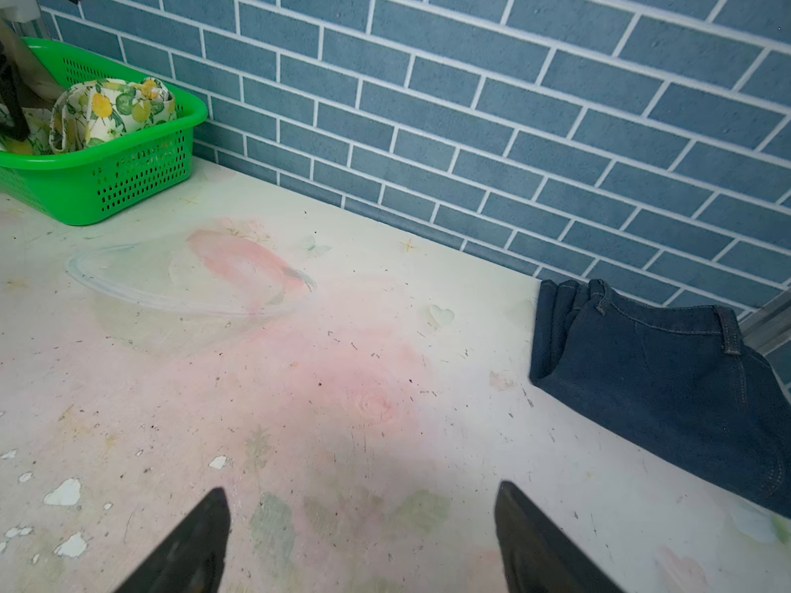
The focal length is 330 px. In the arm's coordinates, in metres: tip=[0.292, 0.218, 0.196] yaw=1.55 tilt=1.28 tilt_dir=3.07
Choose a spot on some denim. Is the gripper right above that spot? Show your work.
Denim: at (660, 373)
Going straight down, the gripper lands: below the image
Gap right in the image: about 0.375 m
Gap up in the image: about 0.193 m
Image right, in the arm's axes = (cos(yaw), sin(yaw)) = (cos(1.55), sin(1.55)) = (0.021, 1.000)
Image up, in the arm's axes = (-sin(yaw), cos(yaw)) = (-1.000, 0.021)
Move = gap right * image right + gap up * image up = 0.375 * (0.021, 1.000) + 0.193 * (-1.000, 0.021) = (-0.185, 0.379) m
New position = tip + move = (0.292, 0.218) + (-0.185, 0.379) = (0.107, 0.597) m
Length of the move = sqrt((-0.185)^2 + 0.379^2) = 0.422 m
Lined up (within 0.02 m)? 0.422 >= 0.02, so no
